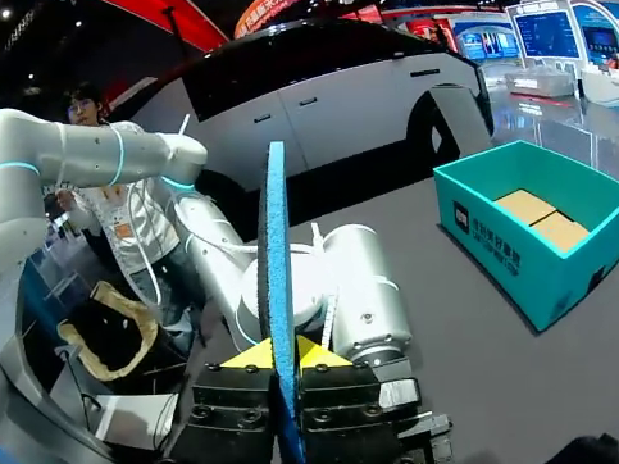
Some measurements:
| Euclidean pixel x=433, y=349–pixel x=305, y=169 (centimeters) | 231 |
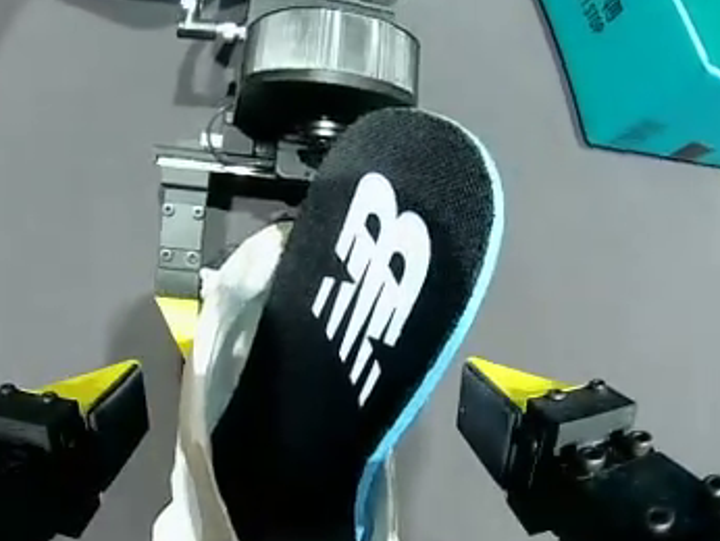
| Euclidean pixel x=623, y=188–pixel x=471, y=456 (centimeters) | 26 |
